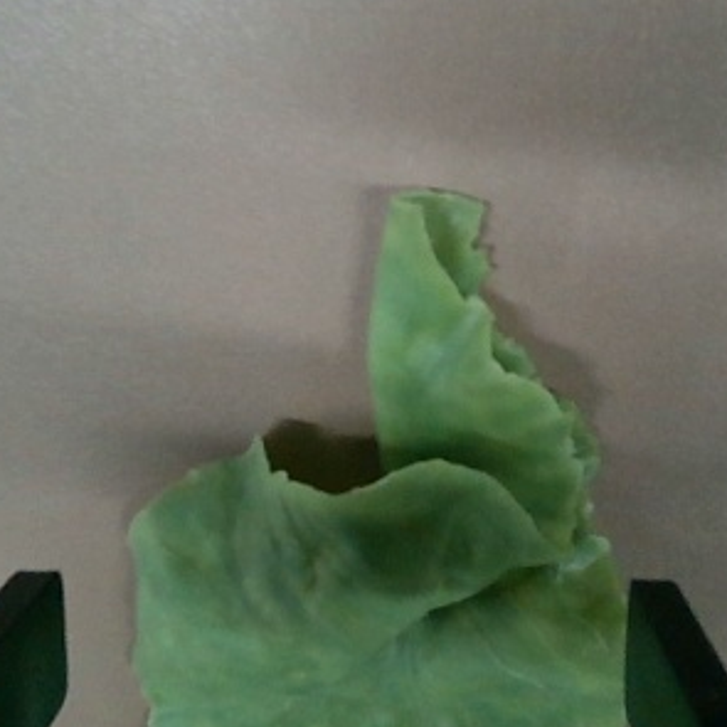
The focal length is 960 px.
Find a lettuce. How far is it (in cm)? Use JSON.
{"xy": [380, 654], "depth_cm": 18.5}
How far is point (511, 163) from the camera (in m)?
0.167
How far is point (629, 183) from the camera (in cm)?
16.6
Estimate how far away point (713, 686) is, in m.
0.117
